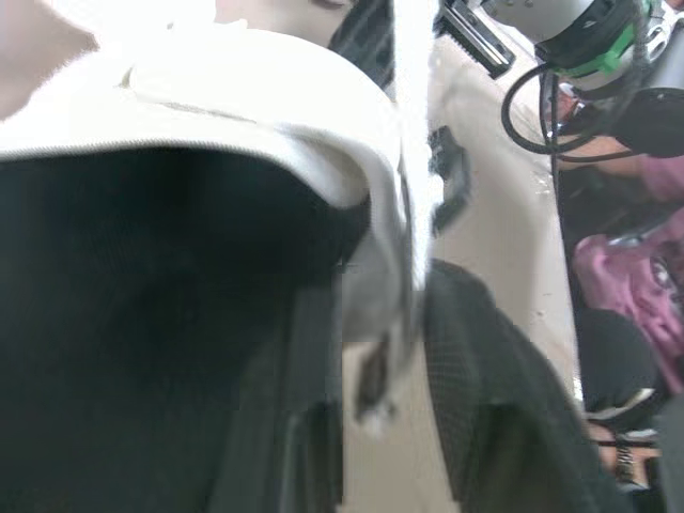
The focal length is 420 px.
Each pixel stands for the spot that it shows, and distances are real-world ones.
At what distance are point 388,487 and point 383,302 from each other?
6.0 centimetres

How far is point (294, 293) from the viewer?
0.073m

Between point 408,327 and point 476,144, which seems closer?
point 408,327

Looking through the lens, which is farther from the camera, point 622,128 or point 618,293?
point 618,293

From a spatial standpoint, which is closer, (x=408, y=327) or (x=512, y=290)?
(x=408, y=327)

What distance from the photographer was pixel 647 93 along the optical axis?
26.7 cm

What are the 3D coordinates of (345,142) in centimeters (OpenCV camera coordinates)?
(0.1, -1.9, 7.4)

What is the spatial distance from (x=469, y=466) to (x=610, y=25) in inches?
10.97

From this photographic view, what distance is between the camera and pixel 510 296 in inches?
8.60

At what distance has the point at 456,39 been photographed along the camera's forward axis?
0.654 ft

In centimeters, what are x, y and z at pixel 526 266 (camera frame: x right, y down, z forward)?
(10.8, 0.7, 24.7)

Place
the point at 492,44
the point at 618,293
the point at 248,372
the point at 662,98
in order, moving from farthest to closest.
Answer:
the point at 618,293
the point at 662,98
the point at 492,44
the point at 248,372

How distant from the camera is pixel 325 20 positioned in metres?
0.281

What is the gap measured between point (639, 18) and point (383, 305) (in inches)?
10.48

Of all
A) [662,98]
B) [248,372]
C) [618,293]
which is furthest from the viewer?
[618,293]

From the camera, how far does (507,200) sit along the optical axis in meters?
0.282

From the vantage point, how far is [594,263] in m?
0.930

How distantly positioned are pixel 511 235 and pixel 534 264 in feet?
0.073

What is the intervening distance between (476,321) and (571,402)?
0.018 metres

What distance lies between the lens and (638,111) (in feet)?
0.917

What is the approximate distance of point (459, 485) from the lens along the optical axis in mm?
64

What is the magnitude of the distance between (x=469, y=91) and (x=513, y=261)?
0.193 metres

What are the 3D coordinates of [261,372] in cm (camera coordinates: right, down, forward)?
(-1.2, 1.7, 6.1)
